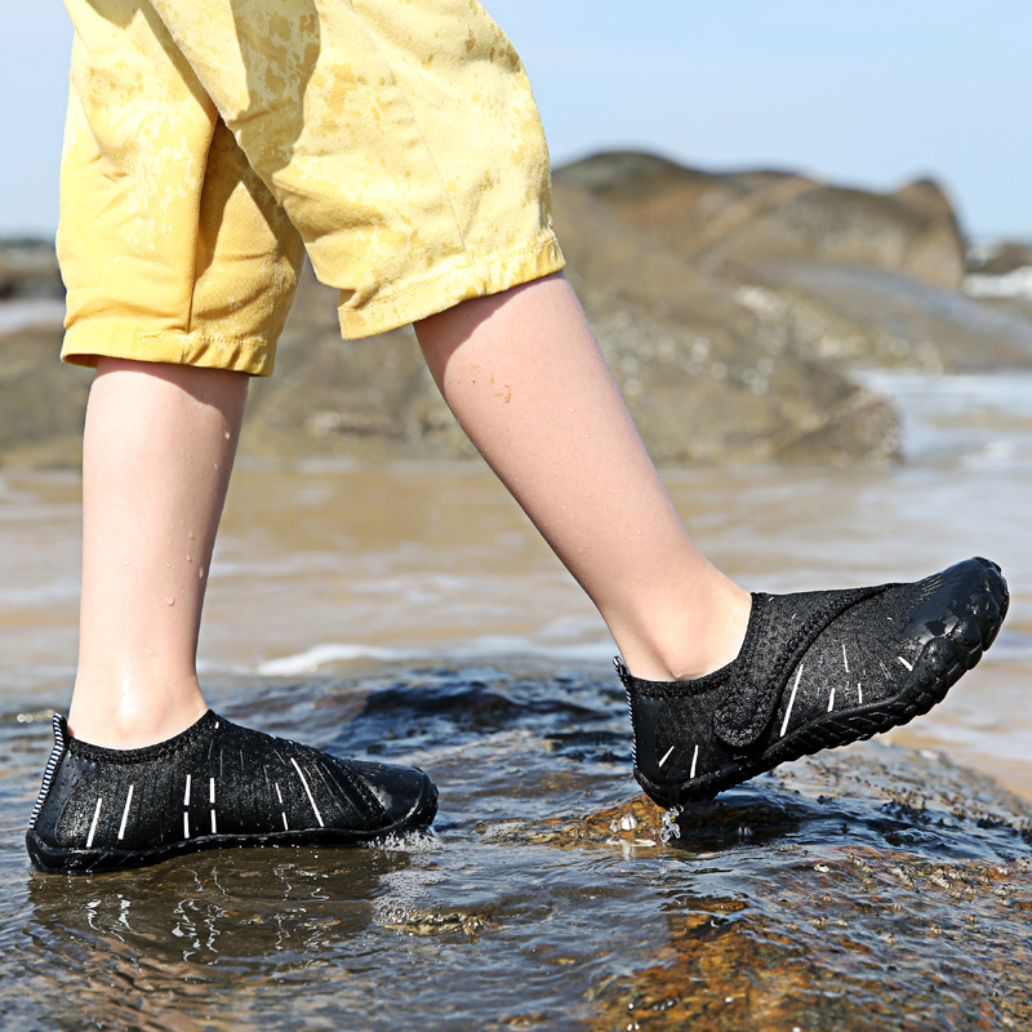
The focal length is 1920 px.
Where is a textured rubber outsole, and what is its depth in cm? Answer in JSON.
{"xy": [203, 844], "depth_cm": 100.5}
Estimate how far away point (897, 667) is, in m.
0.999
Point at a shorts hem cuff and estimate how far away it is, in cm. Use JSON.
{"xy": [454, 289], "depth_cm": 93.8}
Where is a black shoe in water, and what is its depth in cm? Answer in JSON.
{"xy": [212, 799], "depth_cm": 100.3}
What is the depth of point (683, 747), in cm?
100.0
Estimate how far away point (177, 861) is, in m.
0.994
